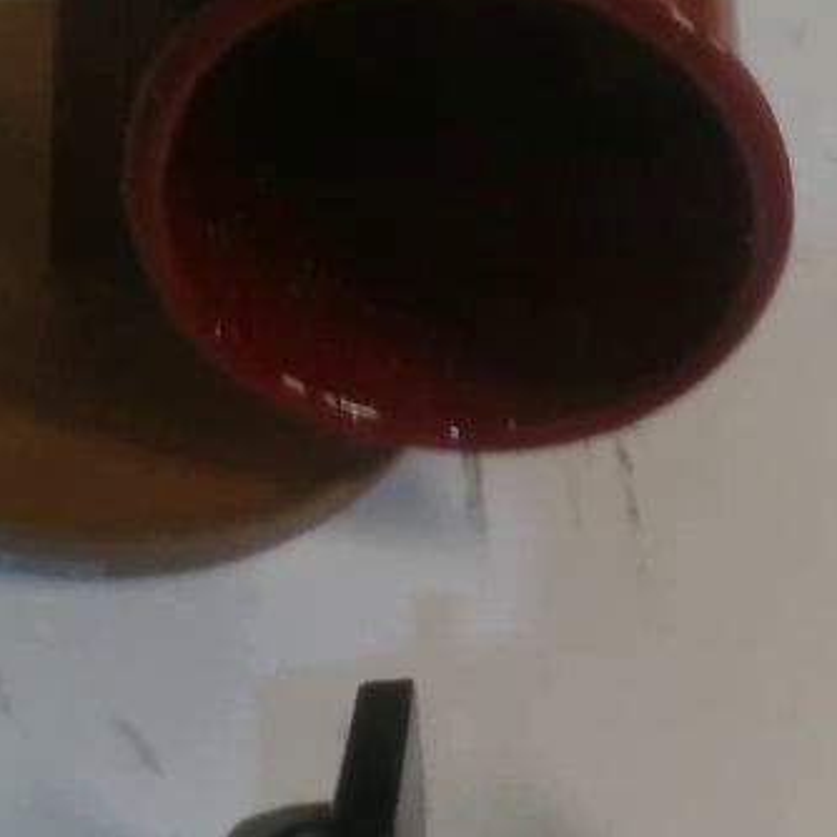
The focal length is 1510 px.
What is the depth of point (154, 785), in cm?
25.8
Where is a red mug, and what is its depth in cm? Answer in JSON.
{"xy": [462, 189], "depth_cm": 28.7}
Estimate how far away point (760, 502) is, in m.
0.320
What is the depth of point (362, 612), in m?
0.284
